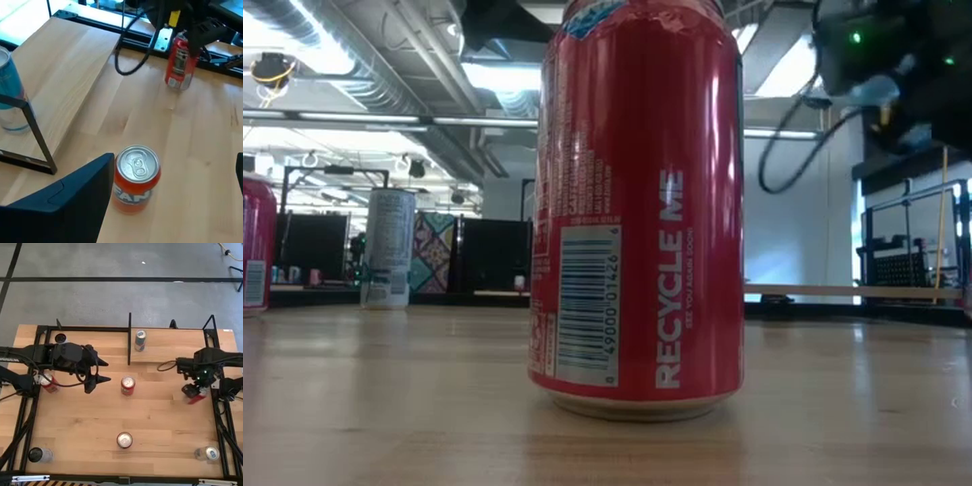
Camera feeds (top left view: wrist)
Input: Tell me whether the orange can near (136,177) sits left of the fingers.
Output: yes
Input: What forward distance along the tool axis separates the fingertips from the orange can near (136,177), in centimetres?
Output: 13.2 cm
